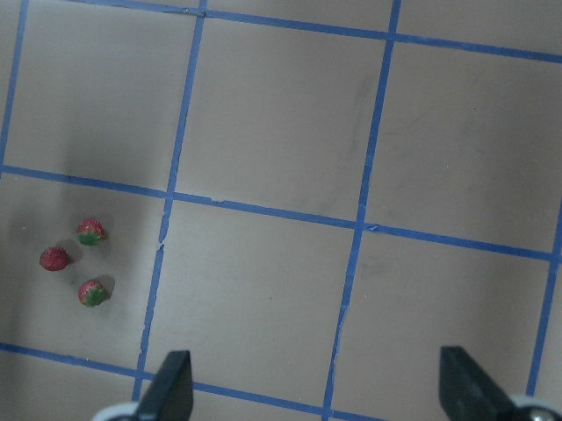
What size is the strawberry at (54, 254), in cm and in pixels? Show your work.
Physical size ≈ 3.0 cm
Edge pixels: (54, 246), (54, 270)
Apparent size = 270 − 246 = 24 px
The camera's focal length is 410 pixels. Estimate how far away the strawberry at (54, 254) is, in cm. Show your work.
Distance = focal length × physical size ÷ apparent size = 410 × 3.0 ÷ 24 = 51.2 cm
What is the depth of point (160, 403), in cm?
11.2
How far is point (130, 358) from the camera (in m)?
0.53
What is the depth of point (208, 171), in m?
0.52
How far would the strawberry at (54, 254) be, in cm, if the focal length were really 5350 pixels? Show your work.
Distance = focal length × physical size ÷ apparent size = 5350 × 3.0 ÷ 24 = 668.8 cm
